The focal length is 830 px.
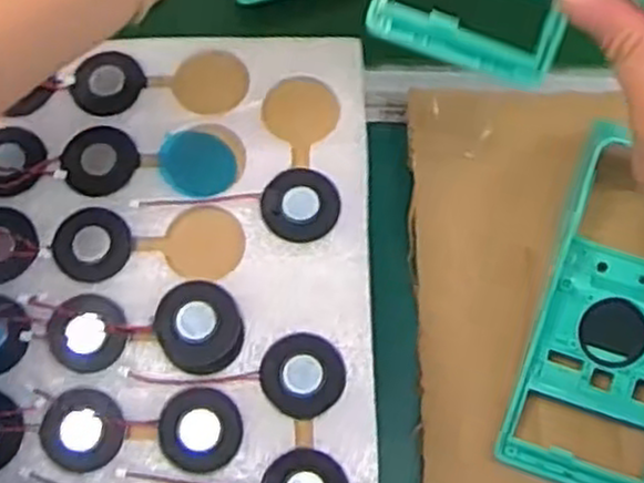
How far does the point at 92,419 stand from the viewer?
33.7cm

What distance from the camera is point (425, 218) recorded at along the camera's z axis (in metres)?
0.473

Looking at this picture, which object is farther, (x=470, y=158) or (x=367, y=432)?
(x=470, y=158)

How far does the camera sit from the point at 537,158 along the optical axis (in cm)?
47.8

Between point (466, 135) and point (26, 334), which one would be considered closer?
point (26, 334)

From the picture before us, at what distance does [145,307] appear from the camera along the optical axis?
350 mm

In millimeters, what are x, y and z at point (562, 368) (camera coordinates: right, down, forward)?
(122, 65, 430)

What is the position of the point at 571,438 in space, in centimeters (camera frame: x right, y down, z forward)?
(13.0, 10.2, 44.0)

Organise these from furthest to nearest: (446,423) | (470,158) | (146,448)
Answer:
(470,158), (446,423), (146,448)

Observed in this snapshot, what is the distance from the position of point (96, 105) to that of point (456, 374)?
0.754 ft

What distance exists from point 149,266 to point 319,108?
0.106m

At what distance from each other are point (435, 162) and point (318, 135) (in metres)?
0.123

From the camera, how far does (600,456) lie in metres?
0.438

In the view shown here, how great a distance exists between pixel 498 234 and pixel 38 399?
0.261m

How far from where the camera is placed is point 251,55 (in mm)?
386

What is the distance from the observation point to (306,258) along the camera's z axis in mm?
357

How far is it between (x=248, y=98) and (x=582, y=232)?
210 millimetres

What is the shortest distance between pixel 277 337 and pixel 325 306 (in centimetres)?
2.4

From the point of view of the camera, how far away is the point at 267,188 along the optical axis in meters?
0.368

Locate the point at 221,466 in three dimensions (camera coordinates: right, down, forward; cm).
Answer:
(-4.0, 9.0, 33.2)

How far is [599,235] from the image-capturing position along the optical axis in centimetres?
47.2

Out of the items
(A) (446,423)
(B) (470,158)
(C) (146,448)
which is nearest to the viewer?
(C) (146,448)
